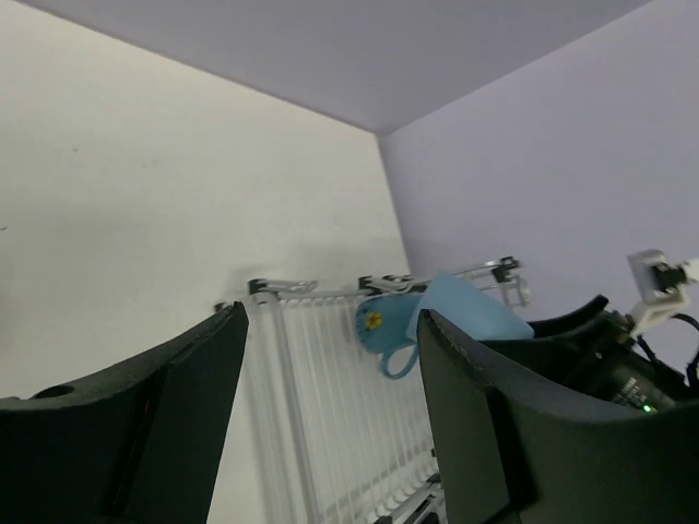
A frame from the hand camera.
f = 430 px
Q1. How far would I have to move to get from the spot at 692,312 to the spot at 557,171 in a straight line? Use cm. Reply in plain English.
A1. Going straight from the spot at 692,312 to the spot at 557,171 covers 30.6 cm.

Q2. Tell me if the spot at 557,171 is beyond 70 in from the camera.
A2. No.

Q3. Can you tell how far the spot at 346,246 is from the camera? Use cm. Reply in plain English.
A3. The depth of the spot at 346,246 is 73.1 cm.

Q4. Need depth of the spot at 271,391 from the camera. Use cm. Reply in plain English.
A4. The z-distance from the camera to the spot at 271,391 is 52.6 cm.

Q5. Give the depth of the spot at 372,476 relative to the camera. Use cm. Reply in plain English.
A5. The spot at 372,476 is at a depth of 63.3 cm.

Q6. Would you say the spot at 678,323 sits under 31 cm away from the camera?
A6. No.

